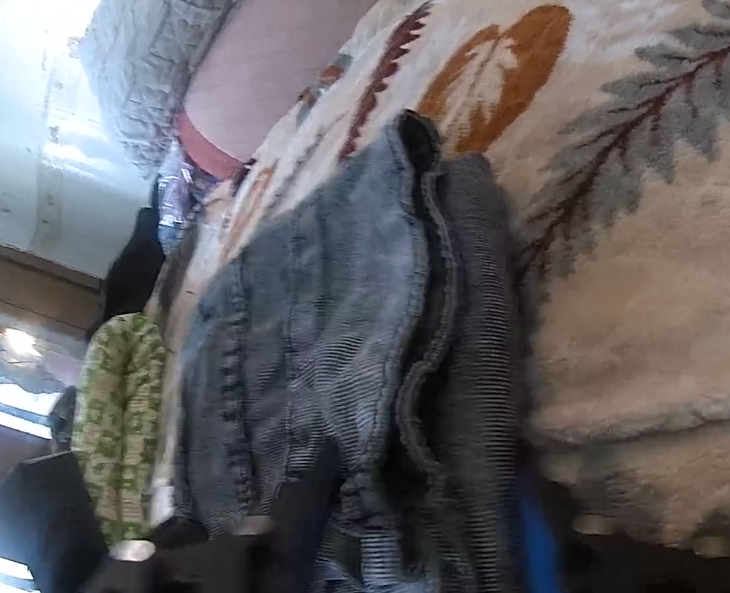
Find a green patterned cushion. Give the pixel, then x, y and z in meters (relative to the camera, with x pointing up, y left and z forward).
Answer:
[123,423], at (-0.202, 0.424, 0.599)

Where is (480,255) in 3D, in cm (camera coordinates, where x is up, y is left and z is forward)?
(1.3, -3.5, 12.3)

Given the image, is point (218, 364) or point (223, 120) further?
point (223, 120)

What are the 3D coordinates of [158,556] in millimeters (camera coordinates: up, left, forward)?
(-53, 47, 68)

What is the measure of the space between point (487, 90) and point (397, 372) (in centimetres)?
16.6

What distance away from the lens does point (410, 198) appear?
5.17 inches

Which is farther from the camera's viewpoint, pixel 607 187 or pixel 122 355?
pixel 122 355

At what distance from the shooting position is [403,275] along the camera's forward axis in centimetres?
12.3

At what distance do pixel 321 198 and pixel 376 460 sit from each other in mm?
117

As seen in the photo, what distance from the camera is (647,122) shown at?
0.108 meters

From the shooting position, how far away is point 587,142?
0.420 ft

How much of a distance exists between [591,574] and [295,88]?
601 millimetres

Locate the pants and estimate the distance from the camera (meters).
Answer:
[344, 336], 0.134 meters

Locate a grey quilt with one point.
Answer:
(176, 14)

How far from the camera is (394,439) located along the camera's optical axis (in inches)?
3.78

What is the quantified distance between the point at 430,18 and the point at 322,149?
155 millimetres

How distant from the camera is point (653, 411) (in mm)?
80

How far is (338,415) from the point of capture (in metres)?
0.115

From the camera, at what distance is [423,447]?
0.304 ft

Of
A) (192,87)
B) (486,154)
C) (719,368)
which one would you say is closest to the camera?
(719,368)
